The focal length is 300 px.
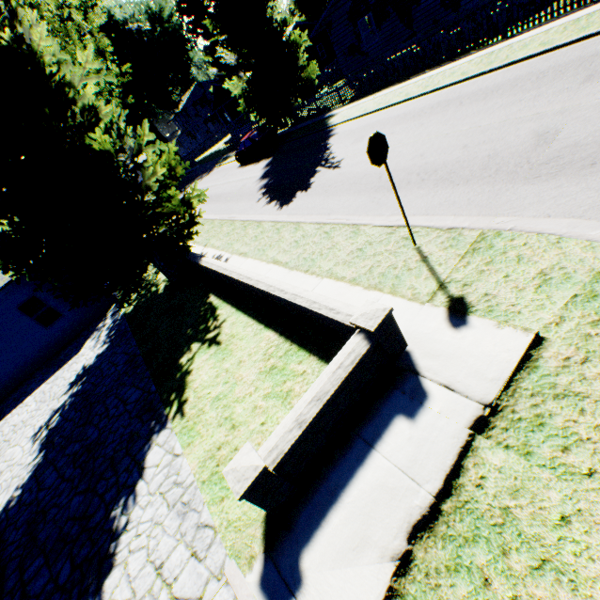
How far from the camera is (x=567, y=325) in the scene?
3622mm

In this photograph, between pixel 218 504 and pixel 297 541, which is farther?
pixel 218 504

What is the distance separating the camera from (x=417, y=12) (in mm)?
18429

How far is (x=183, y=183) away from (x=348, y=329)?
40.3 meters

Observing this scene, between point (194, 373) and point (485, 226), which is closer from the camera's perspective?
point (485, 226)

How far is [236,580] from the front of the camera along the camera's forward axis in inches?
140

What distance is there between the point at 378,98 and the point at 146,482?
19.7 metres

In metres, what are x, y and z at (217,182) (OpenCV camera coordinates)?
(-6.92, -9.86, 25.31)

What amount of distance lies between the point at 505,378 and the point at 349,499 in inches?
91.7

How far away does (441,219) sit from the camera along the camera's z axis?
6495 millimetres

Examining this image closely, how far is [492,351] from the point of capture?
12.7ft

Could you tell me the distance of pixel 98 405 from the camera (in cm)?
850

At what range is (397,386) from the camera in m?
4.20

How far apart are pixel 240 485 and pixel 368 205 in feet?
25.0

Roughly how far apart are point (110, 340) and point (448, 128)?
14120mm

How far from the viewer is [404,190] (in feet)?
26.8

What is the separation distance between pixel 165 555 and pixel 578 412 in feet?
18.1

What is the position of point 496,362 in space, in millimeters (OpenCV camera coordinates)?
(2443, 777, 3748)

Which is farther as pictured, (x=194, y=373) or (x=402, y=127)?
(x=402, y=127)

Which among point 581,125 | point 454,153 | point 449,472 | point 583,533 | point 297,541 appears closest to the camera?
point 583,533

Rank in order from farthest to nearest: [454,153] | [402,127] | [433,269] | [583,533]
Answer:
[402,127] → [454,153] → [433,269] → [583,533]

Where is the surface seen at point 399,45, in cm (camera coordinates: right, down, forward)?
(658, -1686, 1993)

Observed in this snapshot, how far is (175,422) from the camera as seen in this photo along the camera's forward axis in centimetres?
626
